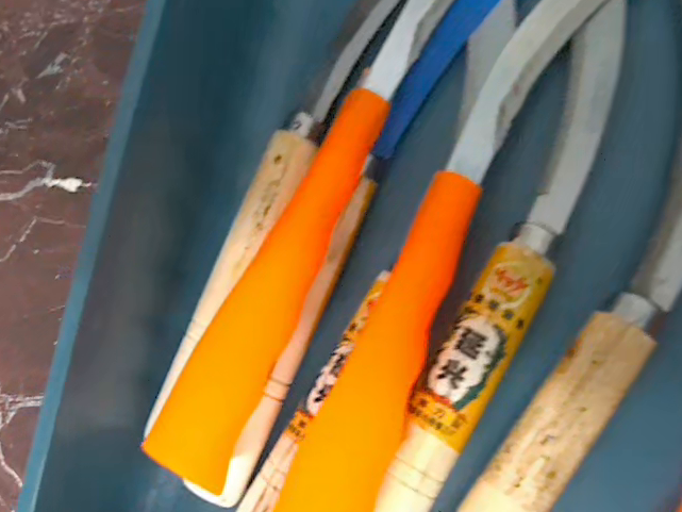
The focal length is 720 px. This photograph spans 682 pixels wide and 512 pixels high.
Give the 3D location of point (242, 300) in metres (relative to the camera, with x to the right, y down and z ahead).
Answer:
(-0.036, 0.015, 0.251)

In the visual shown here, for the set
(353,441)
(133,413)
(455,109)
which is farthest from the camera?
(455,109)

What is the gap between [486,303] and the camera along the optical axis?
0.843ft

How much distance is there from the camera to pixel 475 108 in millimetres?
274

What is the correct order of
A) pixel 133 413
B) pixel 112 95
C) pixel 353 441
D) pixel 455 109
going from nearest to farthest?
pixel 353 441 → pixel 133 413 → pixel 455 109 → pixel 112 95

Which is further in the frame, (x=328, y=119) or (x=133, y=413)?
(x=328, y=119)

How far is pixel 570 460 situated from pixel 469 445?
0.114 ft

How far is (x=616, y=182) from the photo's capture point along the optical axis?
28.1 cm

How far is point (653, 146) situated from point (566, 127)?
3.0 centimetres

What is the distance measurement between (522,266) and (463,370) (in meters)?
0.037

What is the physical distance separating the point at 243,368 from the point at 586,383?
110 mm

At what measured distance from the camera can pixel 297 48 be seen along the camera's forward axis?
314mm

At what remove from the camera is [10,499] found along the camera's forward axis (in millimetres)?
307

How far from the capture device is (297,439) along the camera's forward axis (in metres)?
0.260

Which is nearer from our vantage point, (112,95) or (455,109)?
(455,109)

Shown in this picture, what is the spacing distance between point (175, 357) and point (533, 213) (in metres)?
0.143

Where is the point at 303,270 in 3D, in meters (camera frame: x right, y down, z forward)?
(-0.015, 0.006, 0.256)

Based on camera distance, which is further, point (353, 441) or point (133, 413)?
point (133, 413)

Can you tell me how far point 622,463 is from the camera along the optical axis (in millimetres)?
262

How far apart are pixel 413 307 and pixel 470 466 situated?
0.201 ft

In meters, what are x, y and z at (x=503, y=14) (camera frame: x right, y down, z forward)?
(0.054, -0.078, 0.291)

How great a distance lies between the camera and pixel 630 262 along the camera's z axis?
0.274 metres

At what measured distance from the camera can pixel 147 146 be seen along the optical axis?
0.256 m
